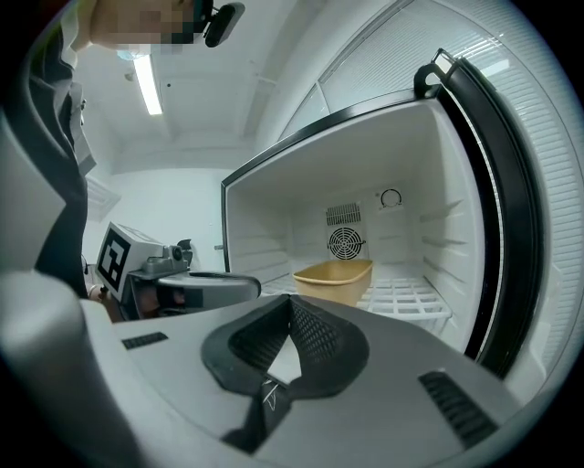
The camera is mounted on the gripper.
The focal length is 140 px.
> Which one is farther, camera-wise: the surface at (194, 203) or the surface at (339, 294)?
the surface at (194, 203)
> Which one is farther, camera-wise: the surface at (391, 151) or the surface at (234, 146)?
the surface at (234, 146)
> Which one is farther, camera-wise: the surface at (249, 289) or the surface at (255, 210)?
the surface at (255, 210)
